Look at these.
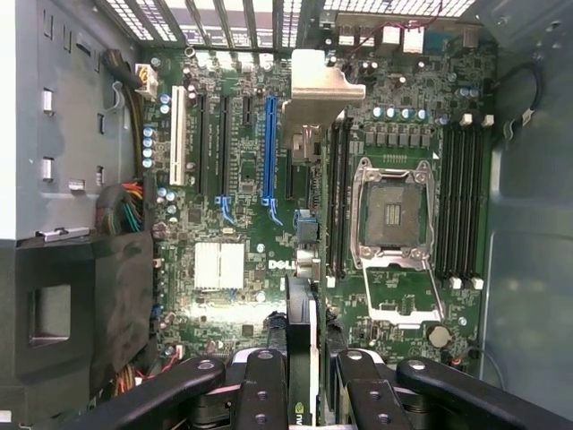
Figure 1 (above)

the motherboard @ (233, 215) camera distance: 323 mm
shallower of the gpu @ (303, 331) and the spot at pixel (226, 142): the gpu @ (303, 331)
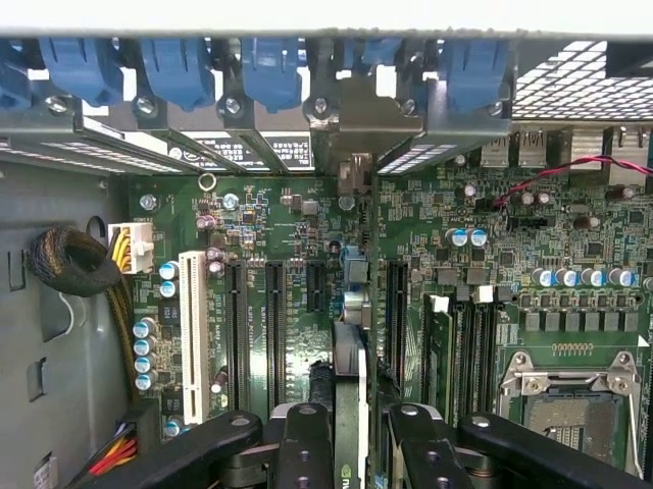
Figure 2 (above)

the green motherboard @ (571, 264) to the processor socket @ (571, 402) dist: 74 mm
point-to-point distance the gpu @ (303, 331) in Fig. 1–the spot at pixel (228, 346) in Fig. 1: 218 mm
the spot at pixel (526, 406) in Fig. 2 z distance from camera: 211 mm
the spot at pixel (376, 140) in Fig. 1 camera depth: 322 mm
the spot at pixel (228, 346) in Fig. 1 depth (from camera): 330 mm
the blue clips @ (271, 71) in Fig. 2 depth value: 80 mm
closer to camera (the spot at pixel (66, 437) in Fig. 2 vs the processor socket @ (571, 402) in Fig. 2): the spot at pixel (66, 437) in Fig. 2
